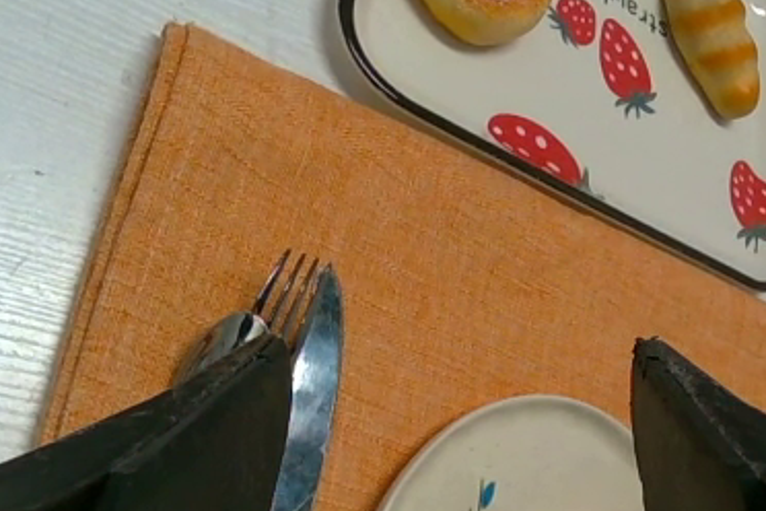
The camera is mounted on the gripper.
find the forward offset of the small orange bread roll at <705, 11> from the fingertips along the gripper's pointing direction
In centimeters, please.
37.8

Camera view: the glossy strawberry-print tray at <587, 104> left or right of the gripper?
right

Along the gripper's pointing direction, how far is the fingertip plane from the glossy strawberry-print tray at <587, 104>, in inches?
11.5

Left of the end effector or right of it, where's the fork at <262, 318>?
left

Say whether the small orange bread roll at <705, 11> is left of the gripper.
No.

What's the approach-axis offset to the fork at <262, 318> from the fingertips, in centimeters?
9.8

